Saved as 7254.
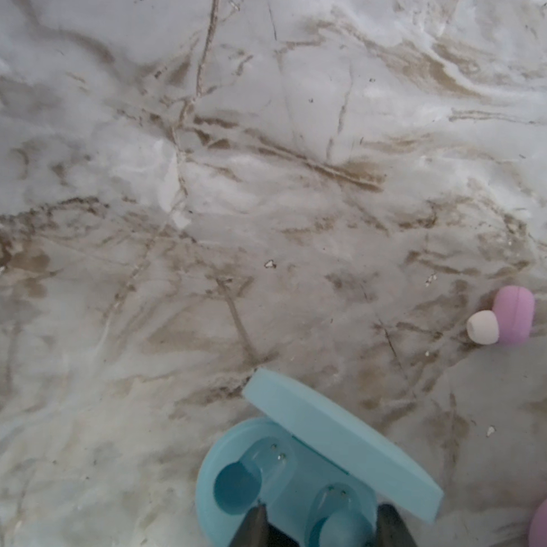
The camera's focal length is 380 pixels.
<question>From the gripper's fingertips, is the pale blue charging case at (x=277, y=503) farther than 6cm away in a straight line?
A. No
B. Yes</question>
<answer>A</answer>
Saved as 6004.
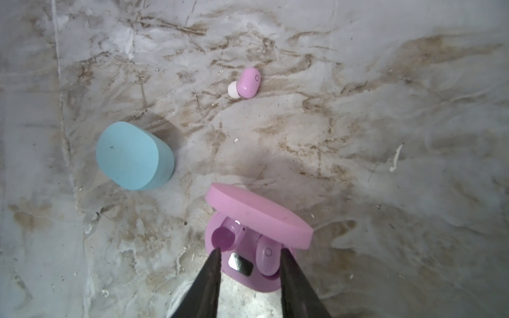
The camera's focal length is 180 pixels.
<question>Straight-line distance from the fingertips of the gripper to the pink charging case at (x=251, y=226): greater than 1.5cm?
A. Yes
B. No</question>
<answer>A</answer>
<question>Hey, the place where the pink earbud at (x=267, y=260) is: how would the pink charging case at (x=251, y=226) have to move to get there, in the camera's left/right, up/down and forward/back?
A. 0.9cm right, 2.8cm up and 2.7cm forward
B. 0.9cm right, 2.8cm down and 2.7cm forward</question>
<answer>B</answer>
